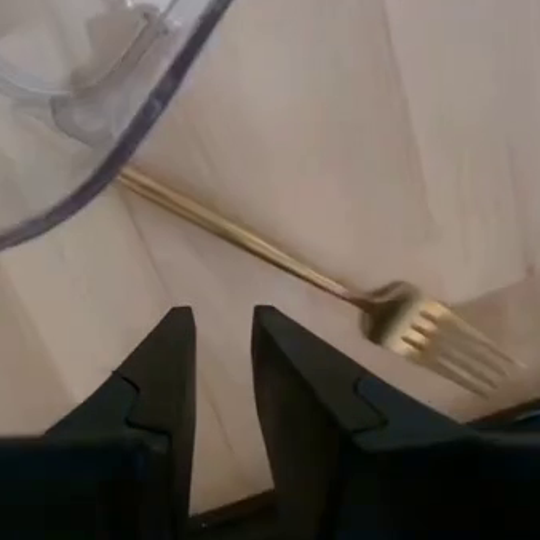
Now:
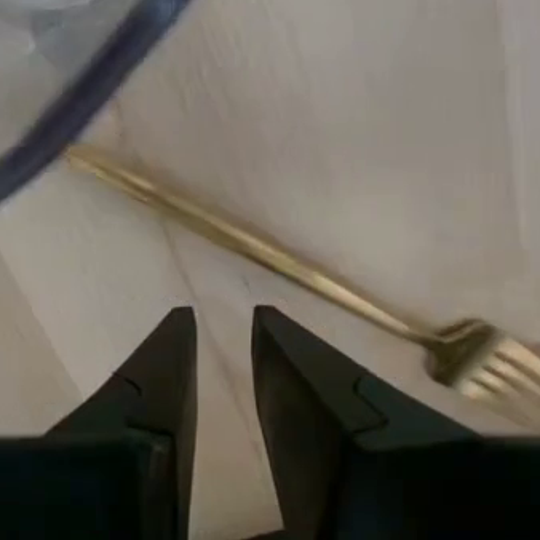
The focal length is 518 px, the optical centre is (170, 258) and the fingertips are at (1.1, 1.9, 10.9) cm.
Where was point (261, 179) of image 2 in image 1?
[207, 159]
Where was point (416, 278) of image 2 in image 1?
[345, 248]
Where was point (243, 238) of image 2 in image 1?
[191, 207]
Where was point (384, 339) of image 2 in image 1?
[322, 300]
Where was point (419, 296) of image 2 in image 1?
[350, 260]
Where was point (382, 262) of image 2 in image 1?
[315, 229]
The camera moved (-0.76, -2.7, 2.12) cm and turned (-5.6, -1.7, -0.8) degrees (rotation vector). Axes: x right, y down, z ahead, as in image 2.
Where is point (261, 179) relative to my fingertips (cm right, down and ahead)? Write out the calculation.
In image 1: (207, 159)
Lens distortion: small
With the camera's turn undone = (207, 159) rotated by (5.6, 1.7, 0.8) degrees = (225, 106)
Shift in y = 106 - 179 = -73 px
Pixels from centre = 106 - 258 = -152 px
Depth = (focal length * move down - pixels from centre * move ahead) / shift = (518 * (-2.7) - (-152) * 2.12) / (-73) = (-1398.6 - (-322.24)) / (-73) = -1076.36 / (-73) = 14.7 cm
Right of the camera = (x - centre x) * depth / focal length = (261 - 170) * 14.7 / 518 = 2.6 cm
Down from the camera = (y - centre y) * depth / focal length = (179 - 258) * 14.7 / 518 = -2.2 cm
Offset = (right, down, depth) - fingertips = (2.6, -2.2, 14.7) - (1.1, 1.9, 10.9) = (1.5, -4.1, 3.8) cm
Is that point where the fingertips would close? no
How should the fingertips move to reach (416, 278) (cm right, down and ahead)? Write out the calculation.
In image 1: (345, 248)
Lens distortion: small
With the camera's turn undone = (345, 248) rotated by (5.6, 1.7, 0.8) degrees = (364, 199)
Shift in y = 199 - 278 = -79 px
Pixels from centre = 199 - 258 = -59 px
Depth = (focal length * move down - pixels from centre * move ahead) / shift = (518 * (-2.7) - (-59) * 2.12) / (-79) = (-1398.6 - (-125.08)) / (-79) = -1273.52 / (-79) = 16.1 cm
Right of the camera = (x - centre x) * depth / focal length = (416 - 170) * 16.1 / 518 = 7.6 cm
Down from the camera = (y - centre y) * depth / focal length = (278 - 258) * 16.1 / 518 = 0.6 cm
Offset = (right, down, depth) - fingertips = (7.6, 0.6, 16.1) - (1.1, 1.9, 10.9) = (6.5, -1.3, 5.2) cm
Is that point where the fingertips would close? no
